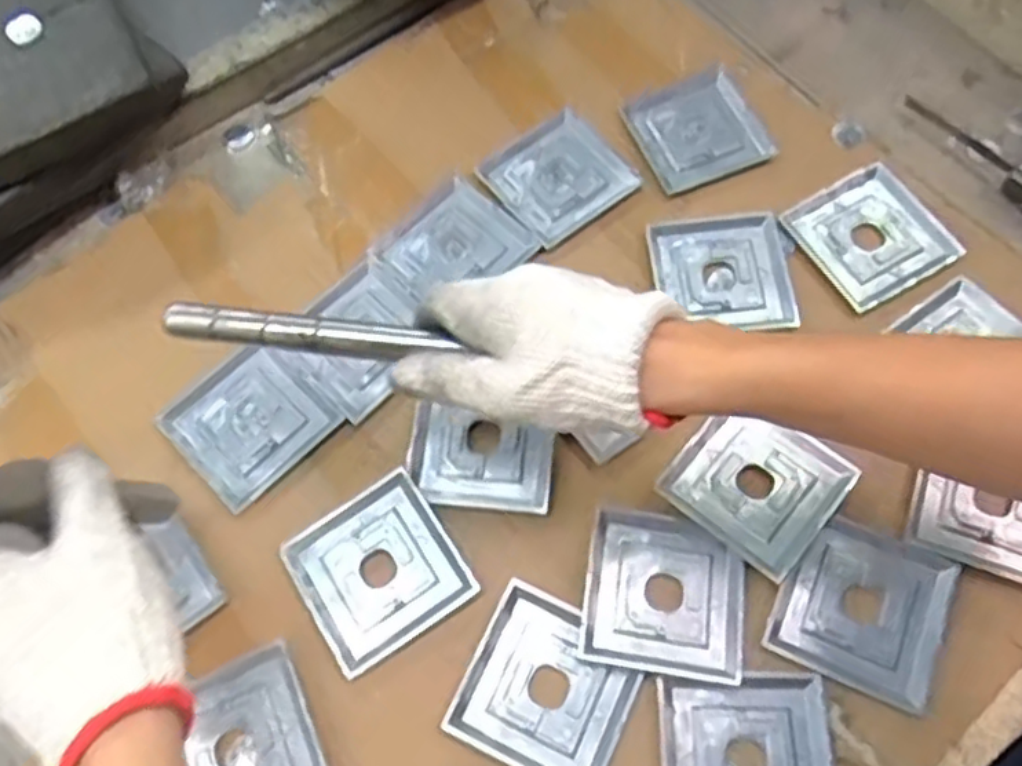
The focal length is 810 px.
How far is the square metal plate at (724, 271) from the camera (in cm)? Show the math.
Opposite edges: (651, 271), (789, 271)
Actual size ~ 9.5 cm
Apparent size = 789 - 651 = 138 px
Distance from the camera = focal length * actual size / apparent size = 810 * 9.5 / 138 = 55.8 cm
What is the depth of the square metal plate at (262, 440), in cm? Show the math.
Opposite edges: (201, 476), (306, 384)
Actual size ~ 9.2 cm
Apparent size = sqrt((306 - 201)**2 + (476 - 384)**2) = 140 px
Distance from the camera = focal length * actual size / apparent size = 810 * 9.2 / 140 = 53.2 cm
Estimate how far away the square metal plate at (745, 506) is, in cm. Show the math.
Opposite edges: (694, 434), (822, 529)
Actual size ~ 9.6 cm
Apparent size = sqrt((822 - 694)**2 + (529 - 434)**2) = 159 px
Distance from the camera = focal length * actual size / apparent size = 810 * 9.6 / 159 = 48.9 cm
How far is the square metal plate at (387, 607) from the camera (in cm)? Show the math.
Opposite edges: (314, 623), (448, 534)
Actual size ~ 9.6 cm
Apparent size = sqrt((448 - 314)**2 + (623 - 534)**2) = 161 px
Distance from the camera = focal length * actual size / apparent size = 810 * 9.6 / 161 = 48.3 cm
